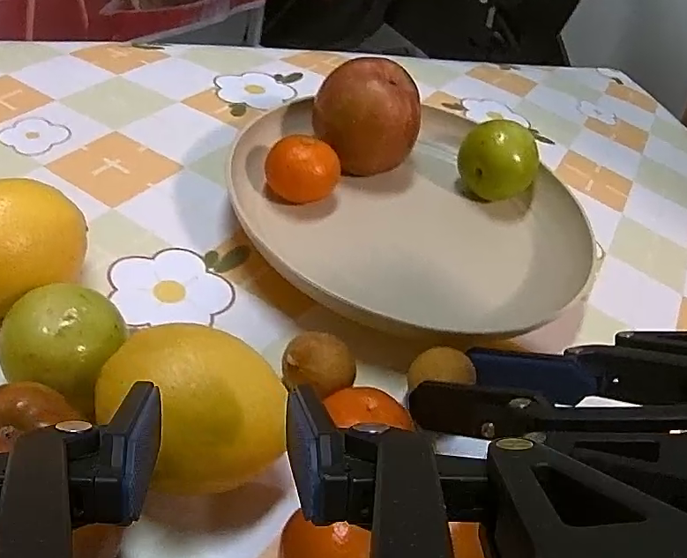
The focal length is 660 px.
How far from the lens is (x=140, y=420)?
0.401 ft

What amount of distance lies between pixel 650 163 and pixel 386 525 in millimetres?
485

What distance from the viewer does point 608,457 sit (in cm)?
16.0

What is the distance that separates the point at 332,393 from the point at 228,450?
6.3 centimetres

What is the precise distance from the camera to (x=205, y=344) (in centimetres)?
19.7

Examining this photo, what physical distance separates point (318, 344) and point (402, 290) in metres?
0.074

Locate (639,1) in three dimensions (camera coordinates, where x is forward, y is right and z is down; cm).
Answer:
(127.3, 68.6, -59.2)

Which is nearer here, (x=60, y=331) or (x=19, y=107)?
(x=60, y=331)

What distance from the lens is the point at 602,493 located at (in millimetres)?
86

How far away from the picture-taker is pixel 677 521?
0.074 m

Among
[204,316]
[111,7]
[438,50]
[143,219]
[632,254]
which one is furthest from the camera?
[438,50]

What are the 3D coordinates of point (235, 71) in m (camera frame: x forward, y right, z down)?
(0.452, -0.075, -0.148)

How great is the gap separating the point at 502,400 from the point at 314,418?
0.102 m

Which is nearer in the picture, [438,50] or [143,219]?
[143,219]

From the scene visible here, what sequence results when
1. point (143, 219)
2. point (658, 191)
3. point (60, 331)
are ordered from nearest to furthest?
1. point (60, 331)
2. point (143, 219)
3. point (658, 191)

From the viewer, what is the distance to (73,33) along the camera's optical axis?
3.112ft

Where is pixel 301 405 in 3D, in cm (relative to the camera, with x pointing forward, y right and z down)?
(13.8, -0.9, 2.7)

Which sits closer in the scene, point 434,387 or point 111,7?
point 434,387

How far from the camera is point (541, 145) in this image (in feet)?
1.510

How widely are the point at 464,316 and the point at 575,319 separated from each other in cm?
6.7

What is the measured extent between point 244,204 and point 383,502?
0.782 ft

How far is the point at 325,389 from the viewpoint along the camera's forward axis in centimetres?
24.2

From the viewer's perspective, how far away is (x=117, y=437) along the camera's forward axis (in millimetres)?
111
